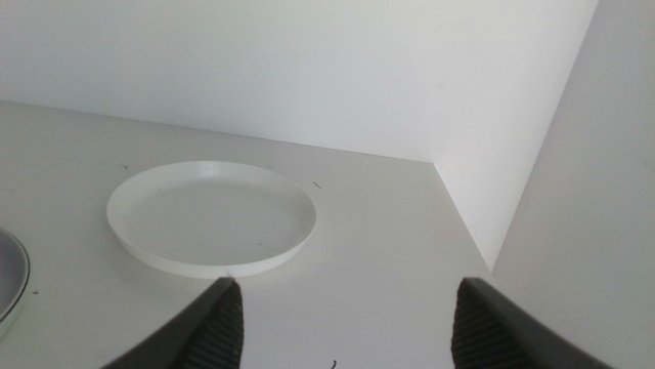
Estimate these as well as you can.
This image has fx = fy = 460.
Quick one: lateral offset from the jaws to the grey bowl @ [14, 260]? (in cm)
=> Left 23.2 centimeters.
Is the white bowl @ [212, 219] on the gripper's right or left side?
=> Left.
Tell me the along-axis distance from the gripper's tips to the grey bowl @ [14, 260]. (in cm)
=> 19.3 centimeters.
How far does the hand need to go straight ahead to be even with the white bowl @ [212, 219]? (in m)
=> 0.303 meters.
